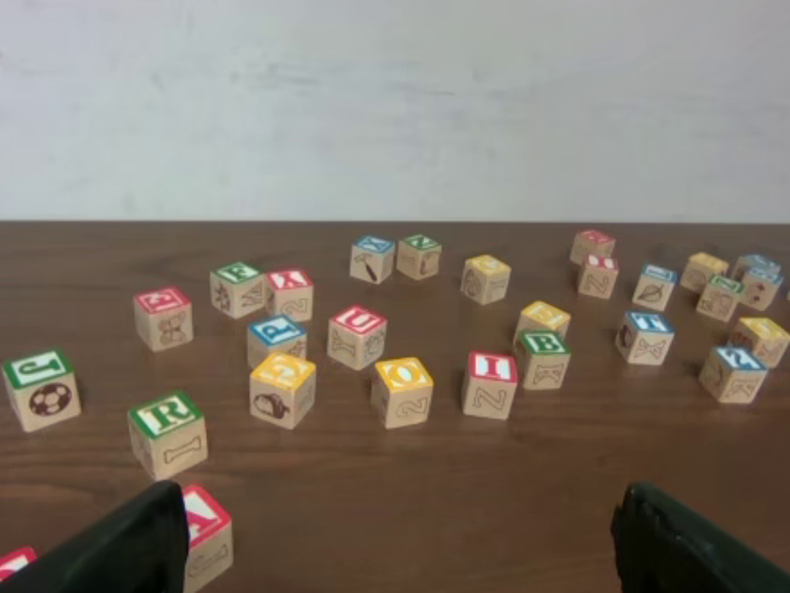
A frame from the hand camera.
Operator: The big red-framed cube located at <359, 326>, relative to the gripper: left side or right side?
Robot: left
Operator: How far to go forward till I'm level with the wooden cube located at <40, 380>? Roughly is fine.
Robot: 20 cm
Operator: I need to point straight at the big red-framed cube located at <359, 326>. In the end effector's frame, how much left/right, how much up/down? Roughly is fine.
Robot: left: 3 cm and down: 12 cm
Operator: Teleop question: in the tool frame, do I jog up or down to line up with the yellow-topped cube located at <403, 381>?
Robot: down
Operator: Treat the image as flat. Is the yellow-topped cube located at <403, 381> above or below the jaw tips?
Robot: above
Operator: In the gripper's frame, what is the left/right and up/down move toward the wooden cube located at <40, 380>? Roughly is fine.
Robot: left: 20 cm and down: 10 cm
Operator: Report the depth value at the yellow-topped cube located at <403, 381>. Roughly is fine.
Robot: 36 cm
